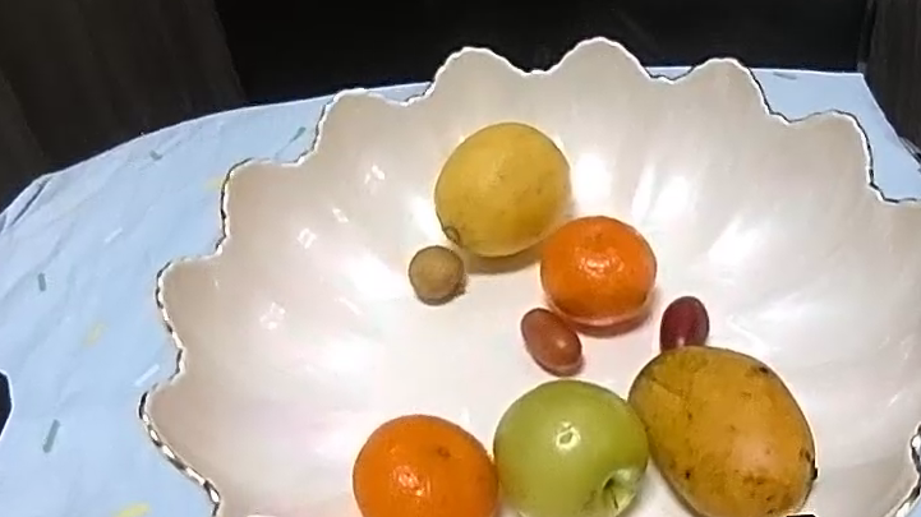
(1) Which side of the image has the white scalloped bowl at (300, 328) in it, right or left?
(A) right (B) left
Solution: (B)
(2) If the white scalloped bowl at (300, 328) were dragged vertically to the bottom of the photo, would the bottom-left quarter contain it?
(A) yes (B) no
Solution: (A)
